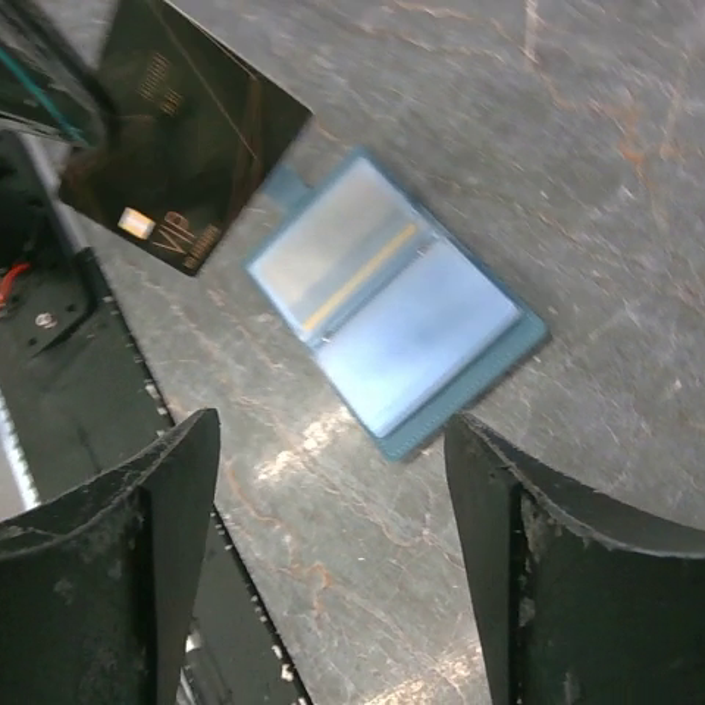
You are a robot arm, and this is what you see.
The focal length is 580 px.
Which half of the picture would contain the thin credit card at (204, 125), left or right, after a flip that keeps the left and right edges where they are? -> left
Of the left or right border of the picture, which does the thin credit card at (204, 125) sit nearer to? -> left
